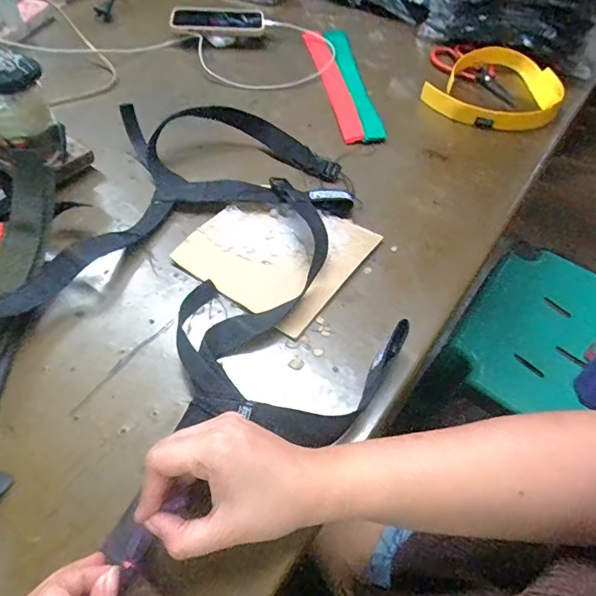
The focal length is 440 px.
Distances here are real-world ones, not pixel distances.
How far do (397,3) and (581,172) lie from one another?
139.7 cm

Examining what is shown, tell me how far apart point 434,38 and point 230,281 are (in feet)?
2.07

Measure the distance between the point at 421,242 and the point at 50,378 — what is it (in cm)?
37.4

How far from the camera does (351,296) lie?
422 mm

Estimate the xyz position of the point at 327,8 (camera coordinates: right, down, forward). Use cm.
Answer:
(5.9, -58.4, 89.6)

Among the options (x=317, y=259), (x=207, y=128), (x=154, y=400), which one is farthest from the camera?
(x=207, y=128)

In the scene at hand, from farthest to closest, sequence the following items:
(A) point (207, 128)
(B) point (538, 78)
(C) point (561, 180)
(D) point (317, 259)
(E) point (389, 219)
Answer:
1. (C) point (561, 180)
2. (B) point (538, 78)
3. (A) point (207, 128)
4. (E) point (389, 219)
5. (D) point (317, 259)

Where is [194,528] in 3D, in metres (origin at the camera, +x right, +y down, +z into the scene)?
(-0.059, 0.132, 0.254)

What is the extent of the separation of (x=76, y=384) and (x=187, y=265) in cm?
14.5

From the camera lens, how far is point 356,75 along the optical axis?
0.67m

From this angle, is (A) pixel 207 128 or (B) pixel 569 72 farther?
(B) pixel 569 72

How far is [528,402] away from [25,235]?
71.1cm

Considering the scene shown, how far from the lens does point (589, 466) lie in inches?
10.97

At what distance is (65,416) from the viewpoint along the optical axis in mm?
341

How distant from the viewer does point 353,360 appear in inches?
14.88

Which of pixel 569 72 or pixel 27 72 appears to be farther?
pixel 569 72

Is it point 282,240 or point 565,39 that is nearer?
point 282,240

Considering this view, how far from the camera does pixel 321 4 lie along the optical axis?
89.9cm

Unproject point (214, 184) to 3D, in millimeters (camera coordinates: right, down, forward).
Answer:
(-93, -127, 495)

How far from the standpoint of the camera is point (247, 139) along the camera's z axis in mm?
559

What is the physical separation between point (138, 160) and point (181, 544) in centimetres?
43.8

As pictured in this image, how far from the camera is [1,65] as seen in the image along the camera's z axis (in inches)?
16.29

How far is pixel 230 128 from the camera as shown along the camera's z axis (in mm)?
562
